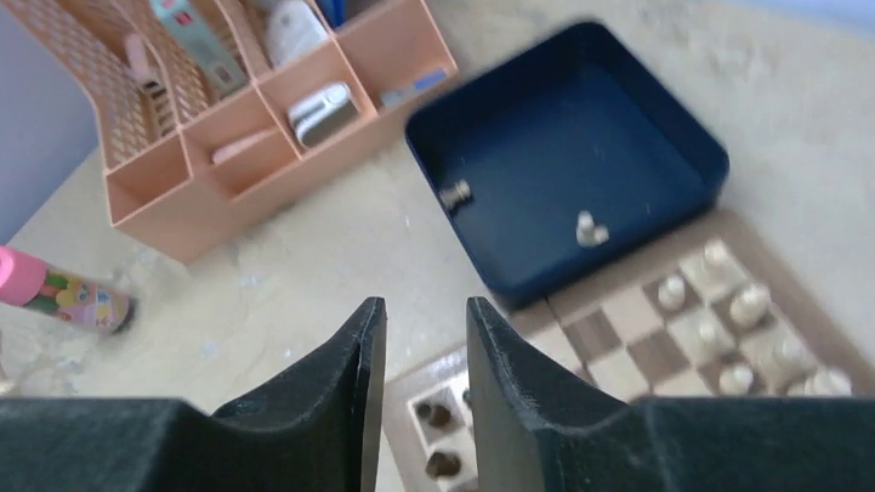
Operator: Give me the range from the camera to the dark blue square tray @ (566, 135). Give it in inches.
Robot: 17.8 in.
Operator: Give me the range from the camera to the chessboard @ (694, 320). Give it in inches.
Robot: 13.4 in.
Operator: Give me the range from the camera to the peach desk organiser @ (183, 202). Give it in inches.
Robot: 17.9 in.
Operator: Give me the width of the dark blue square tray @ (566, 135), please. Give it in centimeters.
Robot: 19.3 cm.
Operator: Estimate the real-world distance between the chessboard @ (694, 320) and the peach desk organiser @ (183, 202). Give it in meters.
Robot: 0.410 m.
